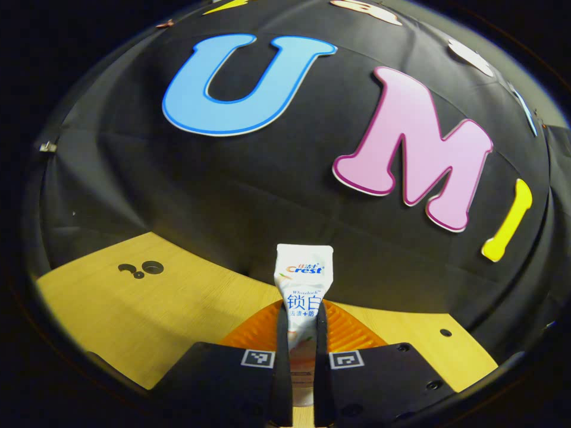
Would you say point (260,163) sits under 70 centimeters away from the camera?

Yes.

Now determine: point (223,171) or point (142,236), which is farther from the camera?

That's point (142,236).

distance camera point (443,275)
No need to be exact.

That's 35 centimeters.

Give me the range from the camera to point (355,94). No need to be exact.

Close to 27 centimeters.

Please determine how far apart point (290,302) and point (439,157) are. No need to be exact.

Roughly 39 centimeters in a straight line.

Figure out the depth difference between point (439,157) and the closer point (290,302)
No need to be exact.

by 15 centimeters

